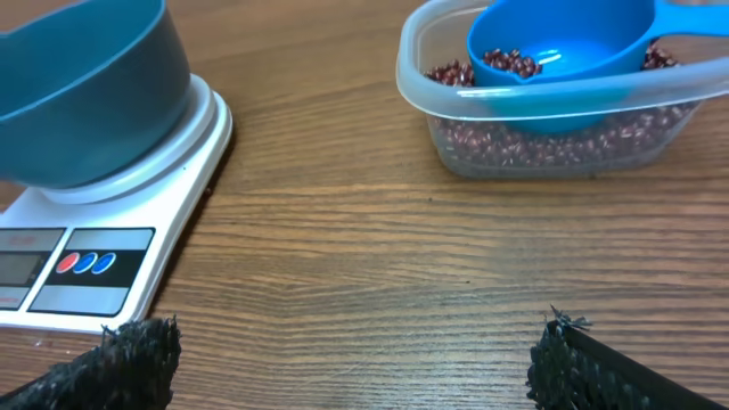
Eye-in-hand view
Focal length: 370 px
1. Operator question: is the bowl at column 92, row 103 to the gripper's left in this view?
Yep.
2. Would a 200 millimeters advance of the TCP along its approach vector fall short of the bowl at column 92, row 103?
Nope.
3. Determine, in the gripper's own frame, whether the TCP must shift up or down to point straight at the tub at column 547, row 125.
Up.
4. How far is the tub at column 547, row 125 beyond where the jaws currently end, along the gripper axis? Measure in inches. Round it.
4 inches.
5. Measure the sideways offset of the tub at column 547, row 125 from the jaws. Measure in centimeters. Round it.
Right by 9 centimeters.
